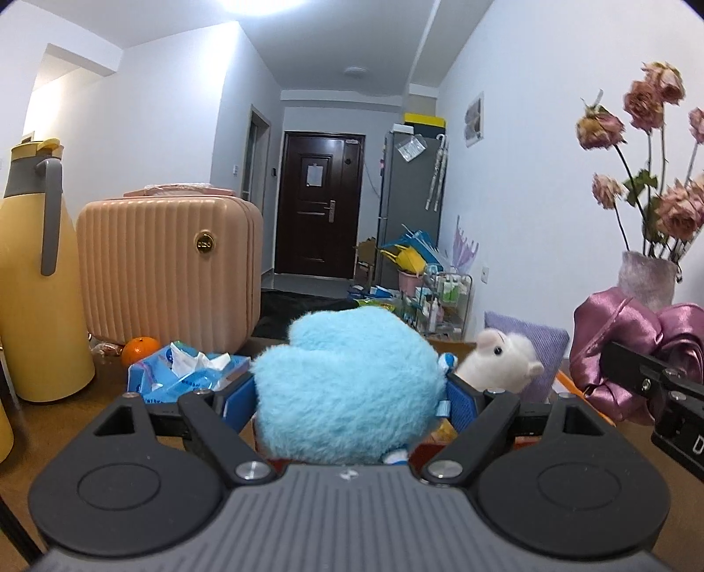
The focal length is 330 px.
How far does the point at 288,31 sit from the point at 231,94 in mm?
838

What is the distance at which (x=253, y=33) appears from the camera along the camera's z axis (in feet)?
7.592

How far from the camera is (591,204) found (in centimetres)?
84.0

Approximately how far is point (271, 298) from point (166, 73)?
2.581 metres

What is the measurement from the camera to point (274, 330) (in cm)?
124.6

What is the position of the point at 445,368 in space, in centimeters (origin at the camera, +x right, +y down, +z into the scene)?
(4.0, 3.2, 13.3)

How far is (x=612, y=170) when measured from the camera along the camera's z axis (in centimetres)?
70.6

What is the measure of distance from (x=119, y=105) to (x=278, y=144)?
2357 mm

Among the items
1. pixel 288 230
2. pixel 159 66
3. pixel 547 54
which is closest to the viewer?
pixel 547 54

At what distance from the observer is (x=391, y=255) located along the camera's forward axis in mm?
2765

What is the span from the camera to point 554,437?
0.067 meters

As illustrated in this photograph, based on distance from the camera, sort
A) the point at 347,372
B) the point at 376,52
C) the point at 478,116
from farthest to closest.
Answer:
the point at 376,52
the point at 478,116
the point at 347,372

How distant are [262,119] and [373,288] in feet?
7.836

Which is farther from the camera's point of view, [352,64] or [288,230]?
[288,230]

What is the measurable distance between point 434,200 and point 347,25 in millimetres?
1849

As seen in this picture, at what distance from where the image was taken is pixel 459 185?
94.02 inches

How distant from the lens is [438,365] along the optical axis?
0.133 m

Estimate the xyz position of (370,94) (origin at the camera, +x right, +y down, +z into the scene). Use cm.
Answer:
(28.0, -273.3, 391.3)

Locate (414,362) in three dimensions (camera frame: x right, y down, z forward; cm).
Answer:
(2.5, 2.7, 12.7)

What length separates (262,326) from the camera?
1.253 m

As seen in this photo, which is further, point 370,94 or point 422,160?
point 370,94

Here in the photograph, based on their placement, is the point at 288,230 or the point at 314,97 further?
the point at 288,230

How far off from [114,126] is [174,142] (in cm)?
82.2
